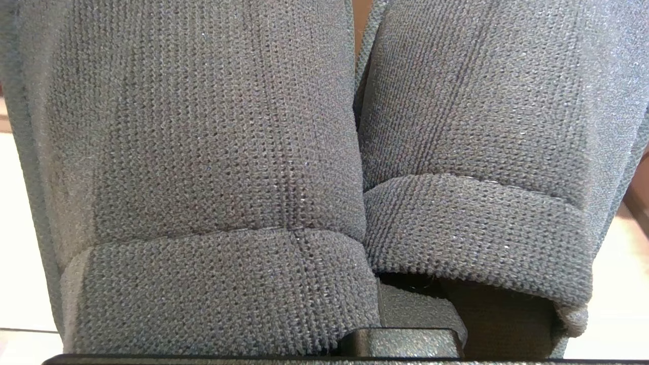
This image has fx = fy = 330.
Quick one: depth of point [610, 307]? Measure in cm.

77.1 centimetres from the camera.

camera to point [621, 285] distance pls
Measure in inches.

The depth is 31.9 inches.

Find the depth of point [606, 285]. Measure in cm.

Close to 80.9 centimetres.

